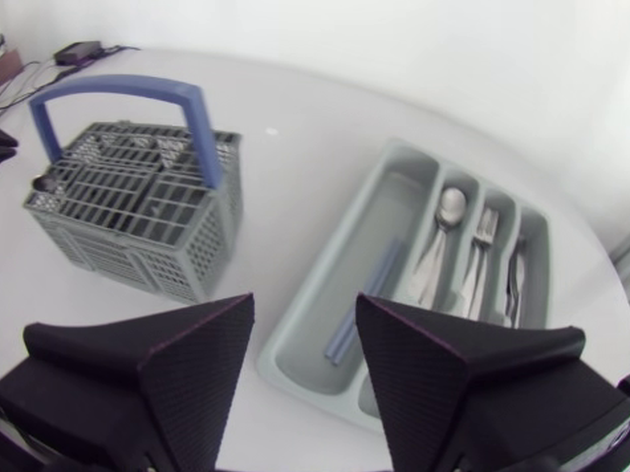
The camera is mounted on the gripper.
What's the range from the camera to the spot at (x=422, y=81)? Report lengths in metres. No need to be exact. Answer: 0.57
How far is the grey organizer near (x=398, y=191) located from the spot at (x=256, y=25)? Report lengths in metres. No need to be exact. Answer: 0.55
